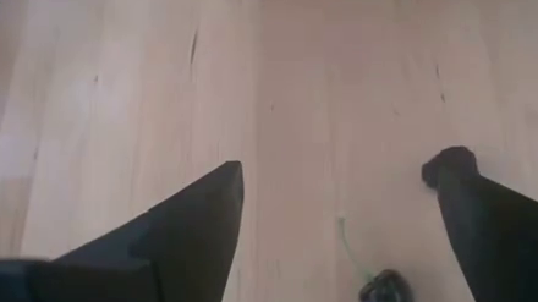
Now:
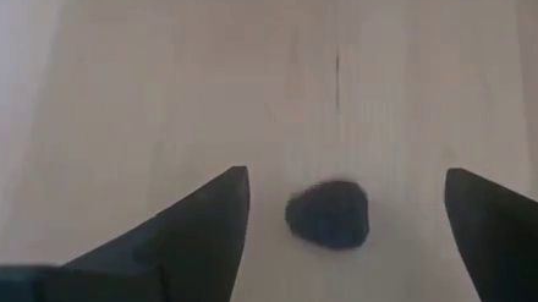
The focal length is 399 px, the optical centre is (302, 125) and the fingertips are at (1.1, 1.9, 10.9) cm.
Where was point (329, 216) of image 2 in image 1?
[452, 170]
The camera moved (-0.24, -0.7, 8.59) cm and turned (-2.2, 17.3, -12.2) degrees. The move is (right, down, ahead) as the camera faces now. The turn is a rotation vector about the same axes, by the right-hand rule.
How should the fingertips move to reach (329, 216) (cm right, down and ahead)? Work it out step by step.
In image 1: (452, 170)
Lens distortion: small
Without the rotation = (452, 170) rotated by (2.2, -17.3, 12.2) degrees = (315, 169)
Shift in y = 169 − 216 = -47 px
Pixels from centre = 169 − 125 = 44 px
Depth = (focal length × move down − pixels from centre × move ahead) ÷ shift = (399 × (-0.7) − 44 × 8.59) ÷ (-47) = (-279.3 − 377.96) ÷ (-47) = -657.26 ÷ (-47) = 14.0 cm
Right of the camera = (x − centre x) × depth ÷ focal length = (329 − 302) × 14.0 ÷ 399 = 0.9 cm
Down from the camera = (y − centre y) × depth ÷ focal length = (216 − 125) × 14.0 ÷ 399 = 3.2 cm
From the fingertips = (right, down, depth) − fingertips = (0.9, 3.2, 14.0) − (1.1, 1.9, 10.9) = (-0.2, 1.3, 3.1) cm
Would the fingertips close on that exact spot? no
